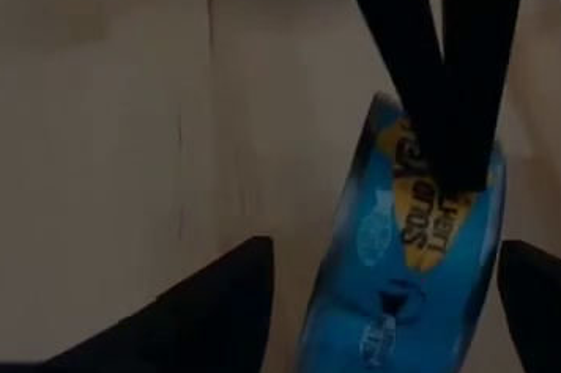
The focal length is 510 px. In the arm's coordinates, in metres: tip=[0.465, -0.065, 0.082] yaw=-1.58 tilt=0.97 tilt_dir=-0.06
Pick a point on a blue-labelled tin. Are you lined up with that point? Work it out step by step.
Blue-labelled tin: pixel (402, 280)
Spot straight below the gripper: (396, 264)
Offset right in the image ≈ 0.000 m
Offset up in the image ≈ -0.007 m
Image right, in the arm's axes = (cos(yaw), sin(yaw)) = (cos(-1.58), sin(-1.58)) = (-0.009, -1.000)
Image up, in the arm's axes = (-sin(yaw), cos(yaw)) = (1.000, -0.009)
Move = offset right · image right + offset up · image up = 0.000 · (-0.009, -1.000) + (-0.007) · (1.000, -0.009) = (-0.007, 0.000) m
Goal = tip + move = (0.465, -0.065) + (-0.007, 0.000) = (0.458, -0.065) m
Length of the move = √((-0.007)² + 0.000²) = 0.007 m
Lined up (within 0.02 m)? 0.007 < 0.02, so yes
